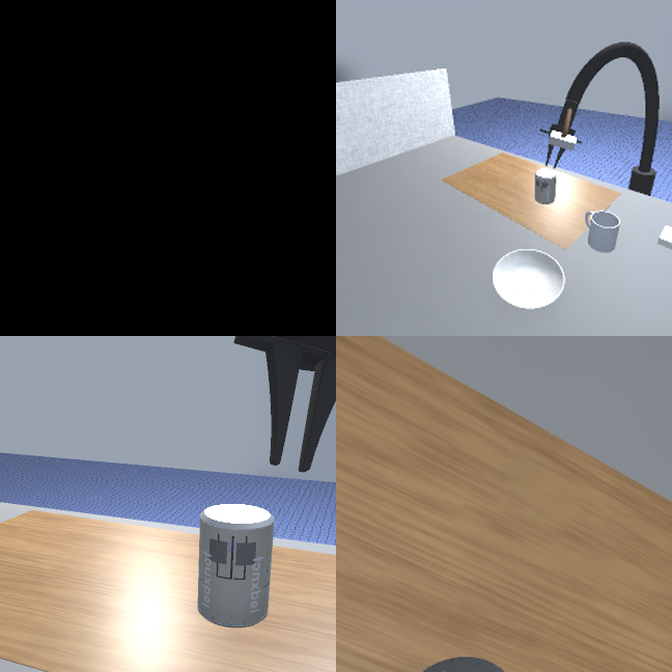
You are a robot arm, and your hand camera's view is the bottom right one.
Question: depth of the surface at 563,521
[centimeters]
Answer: 29.7 cm.

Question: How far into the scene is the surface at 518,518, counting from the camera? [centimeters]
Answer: 28.8 cm.

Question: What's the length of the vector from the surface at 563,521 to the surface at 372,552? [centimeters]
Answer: 10.9 cm.

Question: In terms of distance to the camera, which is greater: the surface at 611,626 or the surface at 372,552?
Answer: The surface at 611,626.

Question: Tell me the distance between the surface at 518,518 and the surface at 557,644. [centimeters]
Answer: 7.9 cm.

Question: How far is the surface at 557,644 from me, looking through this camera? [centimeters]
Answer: 30.1 cm.

